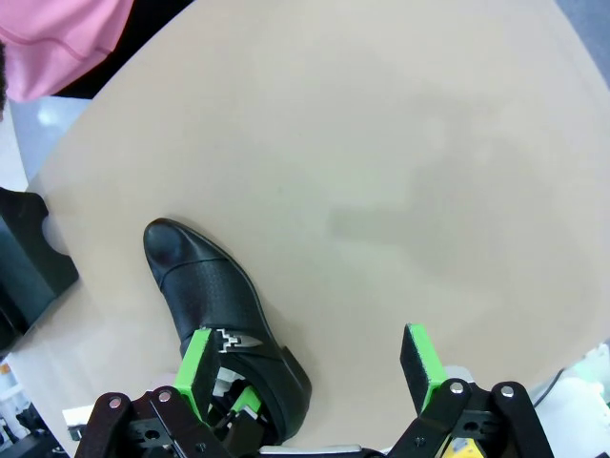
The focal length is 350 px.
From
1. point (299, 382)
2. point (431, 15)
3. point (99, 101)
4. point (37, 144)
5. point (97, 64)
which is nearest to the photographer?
point (431, 15)

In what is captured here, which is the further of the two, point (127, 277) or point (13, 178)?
point (13, 178)

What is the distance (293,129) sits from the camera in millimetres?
337

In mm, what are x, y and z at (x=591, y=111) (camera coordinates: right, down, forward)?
(300, -131, 254)

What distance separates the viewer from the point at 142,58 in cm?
36.4

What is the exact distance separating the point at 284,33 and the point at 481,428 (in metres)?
0.37

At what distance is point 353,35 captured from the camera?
1.002 ft

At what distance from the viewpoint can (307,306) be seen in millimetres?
366

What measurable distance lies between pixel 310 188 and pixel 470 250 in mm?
172

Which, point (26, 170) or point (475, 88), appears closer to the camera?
point (475, 88)

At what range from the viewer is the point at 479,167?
29.9 cm

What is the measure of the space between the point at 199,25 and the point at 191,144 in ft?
0.48

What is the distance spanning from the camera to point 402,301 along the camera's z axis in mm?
340

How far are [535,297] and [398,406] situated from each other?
19.8 cm

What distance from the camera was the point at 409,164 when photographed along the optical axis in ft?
1.04

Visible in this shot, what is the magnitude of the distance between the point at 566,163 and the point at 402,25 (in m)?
0.22

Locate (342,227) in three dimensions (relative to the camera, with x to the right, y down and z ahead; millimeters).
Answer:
(37, -9, 342)

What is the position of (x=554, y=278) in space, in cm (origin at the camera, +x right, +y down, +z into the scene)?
(26.2, 4.4, 29.5)

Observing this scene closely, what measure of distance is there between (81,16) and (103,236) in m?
0.34

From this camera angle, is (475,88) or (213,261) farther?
(213,261)

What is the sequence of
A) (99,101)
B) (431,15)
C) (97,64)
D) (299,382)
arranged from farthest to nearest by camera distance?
(97,64), (99,101), (299,382), (431,15)

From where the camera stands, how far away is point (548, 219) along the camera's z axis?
0.946 feet

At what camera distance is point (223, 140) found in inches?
14.04
